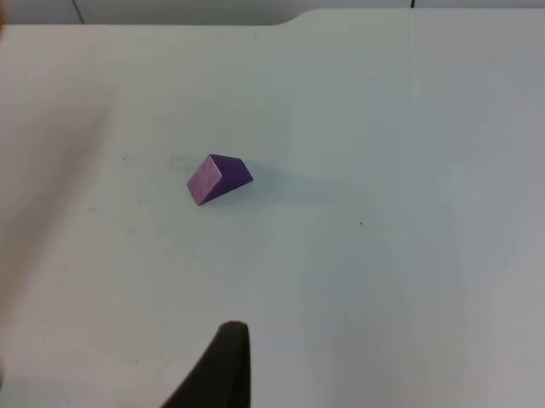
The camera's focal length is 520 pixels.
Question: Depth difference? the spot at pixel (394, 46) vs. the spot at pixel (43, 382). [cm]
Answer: 16.8 centimeters.

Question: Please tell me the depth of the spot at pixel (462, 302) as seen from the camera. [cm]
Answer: 42.9 centimeters.

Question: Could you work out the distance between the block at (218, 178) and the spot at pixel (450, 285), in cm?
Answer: 22.1 centimeters.

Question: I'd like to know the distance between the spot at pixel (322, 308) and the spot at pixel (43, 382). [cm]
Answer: 22.9 centimeters.

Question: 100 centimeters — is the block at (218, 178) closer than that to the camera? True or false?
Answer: True.

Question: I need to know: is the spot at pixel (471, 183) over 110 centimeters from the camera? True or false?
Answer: False.

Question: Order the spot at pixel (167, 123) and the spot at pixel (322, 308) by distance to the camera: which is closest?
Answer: The spot at pixel (322, 308).

